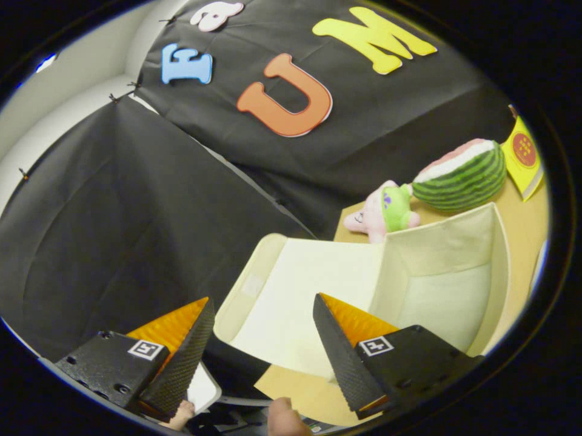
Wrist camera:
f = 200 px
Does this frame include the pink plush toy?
yes
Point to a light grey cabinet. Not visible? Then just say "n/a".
n/a
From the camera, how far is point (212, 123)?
approximately 71.1 cm
